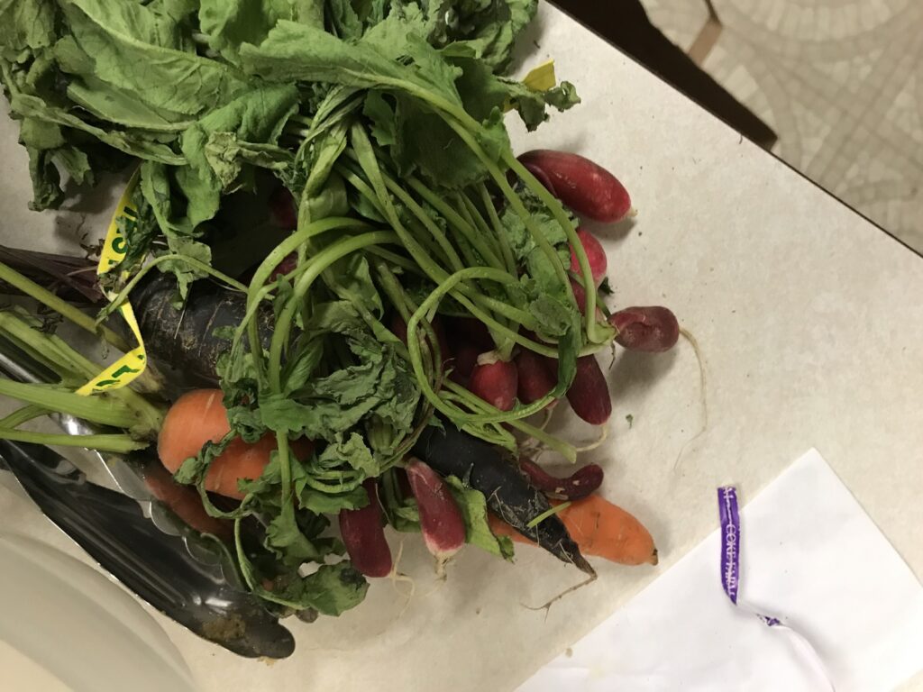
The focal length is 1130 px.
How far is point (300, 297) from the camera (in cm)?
48.3
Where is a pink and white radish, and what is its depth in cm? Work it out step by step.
Pixel: (436, 513)
Endpoints: (417, 459), (451, 559)
Span in pixels = sqrt((451 - 417)^2 + (559 - 459)^2) = 106 px
Real span: about 5.1 cm
Distance from the camera = focal length * real span / span in pixels = 1130 * 5.1 / 106 = 54.4 cm
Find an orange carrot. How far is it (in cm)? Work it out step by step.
Pixel: (598, 532)
Endpoints: (490, 514), (653, 541)
Span in pixels = sqrt((653 - 490)^2 + (541 - 514)^2) = 165 px
Real span: about 8.8 cm
Distance from the camera = focal length * real span / span in pixels = 1130 * 8.8 / 165 = 60.3 cm
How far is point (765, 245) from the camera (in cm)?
62.0
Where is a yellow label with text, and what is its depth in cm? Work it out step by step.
Pixel: (106, 265)
Endpoints: (117, 388), (136, 170)
Span in pixels = sqrt((136 - 117)^2 + (388 - 170)^2) = 219 px
Real span: about 10.6 cm
Distance from the camera = focal length * real span / span in pixels = 1130 * 10.6 / 219 = 54.7 cm
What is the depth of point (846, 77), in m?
0.714
